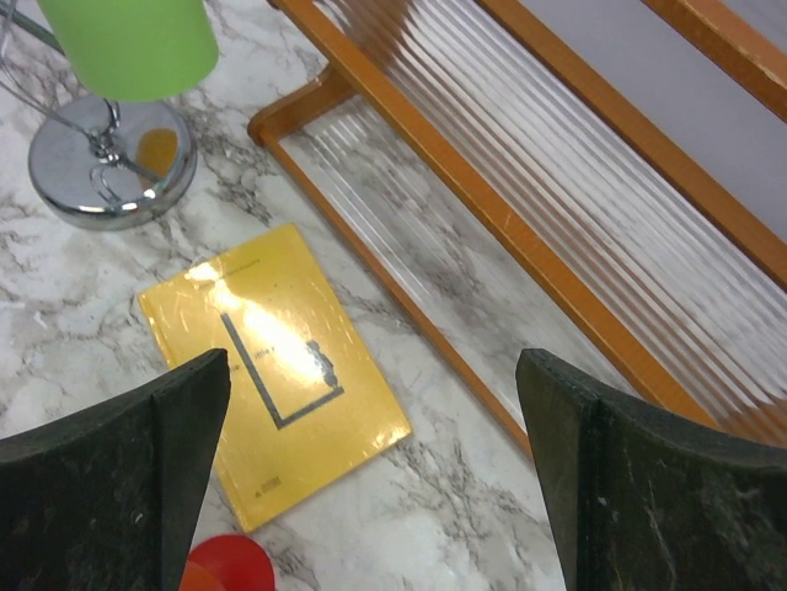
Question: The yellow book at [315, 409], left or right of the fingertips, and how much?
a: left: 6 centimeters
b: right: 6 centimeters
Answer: a

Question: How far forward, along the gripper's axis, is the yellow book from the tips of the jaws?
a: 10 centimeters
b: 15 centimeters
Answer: a

